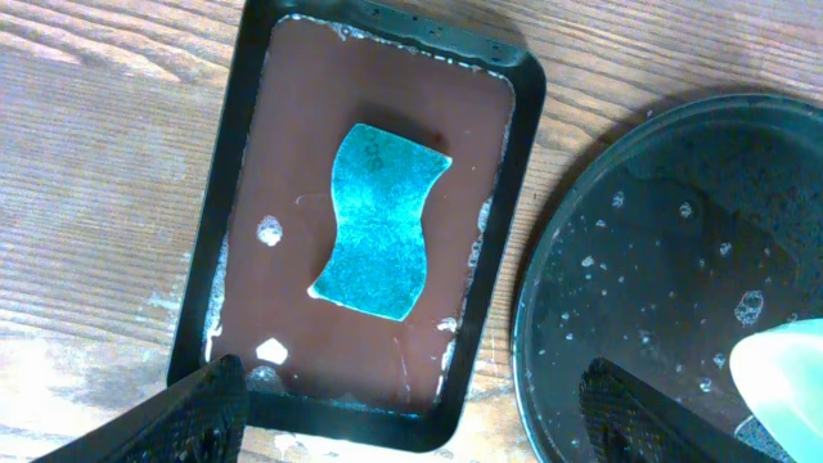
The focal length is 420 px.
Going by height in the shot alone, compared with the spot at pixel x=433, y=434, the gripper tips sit higher.
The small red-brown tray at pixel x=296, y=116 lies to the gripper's left.
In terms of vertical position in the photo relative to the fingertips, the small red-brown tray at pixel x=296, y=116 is further up.
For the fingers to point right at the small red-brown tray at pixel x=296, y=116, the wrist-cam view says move up.
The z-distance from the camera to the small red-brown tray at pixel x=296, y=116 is 28 cm.
